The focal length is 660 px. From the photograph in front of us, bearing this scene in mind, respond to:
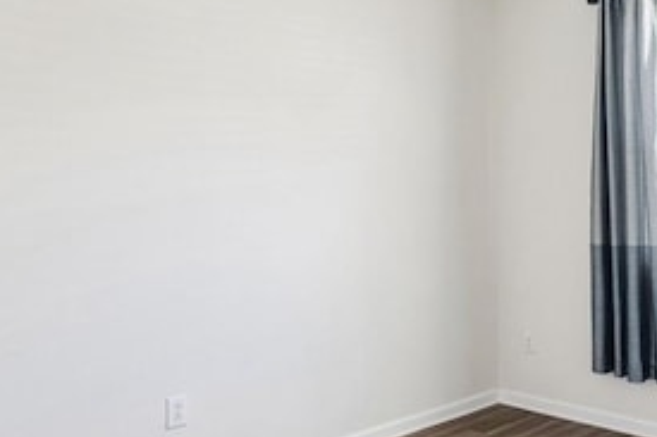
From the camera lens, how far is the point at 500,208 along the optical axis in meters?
3.94

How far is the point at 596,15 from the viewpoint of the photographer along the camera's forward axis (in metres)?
3.37

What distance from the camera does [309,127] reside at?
3.19 meters

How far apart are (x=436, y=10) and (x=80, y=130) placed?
6.71 feet

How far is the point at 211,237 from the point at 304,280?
0.50 metres

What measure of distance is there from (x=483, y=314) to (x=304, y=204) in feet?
4.64

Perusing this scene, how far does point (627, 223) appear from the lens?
3088mm

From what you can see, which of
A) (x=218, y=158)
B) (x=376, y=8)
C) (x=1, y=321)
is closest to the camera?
(x=1, y=321)

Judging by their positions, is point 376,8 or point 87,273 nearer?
point 87,273

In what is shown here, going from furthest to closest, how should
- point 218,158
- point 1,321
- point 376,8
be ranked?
point 376,8
point 218,158
point 1,321

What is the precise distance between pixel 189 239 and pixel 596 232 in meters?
1.96

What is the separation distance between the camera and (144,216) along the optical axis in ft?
8.95

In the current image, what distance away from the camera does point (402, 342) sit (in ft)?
11.6

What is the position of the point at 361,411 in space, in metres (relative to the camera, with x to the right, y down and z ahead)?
(0.19, 0.97, 3.35)

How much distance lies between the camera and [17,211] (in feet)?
8.15

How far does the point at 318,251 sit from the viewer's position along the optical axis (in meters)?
3.22

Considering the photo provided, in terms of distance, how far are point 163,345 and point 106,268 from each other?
0.37 meters

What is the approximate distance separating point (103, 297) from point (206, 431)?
698mm

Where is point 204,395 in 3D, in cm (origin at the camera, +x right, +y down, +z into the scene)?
(-47, 72, 287)

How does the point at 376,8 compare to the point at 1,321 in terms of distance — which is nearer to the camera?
the point at 1,321

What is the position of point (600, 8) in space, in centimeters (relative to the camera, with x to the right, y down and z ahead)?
(142, -110, 324)

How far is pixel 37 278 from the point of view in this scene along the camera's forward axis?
8.25 ft

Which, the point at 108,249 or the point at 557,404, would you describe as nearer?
the point at 108,249
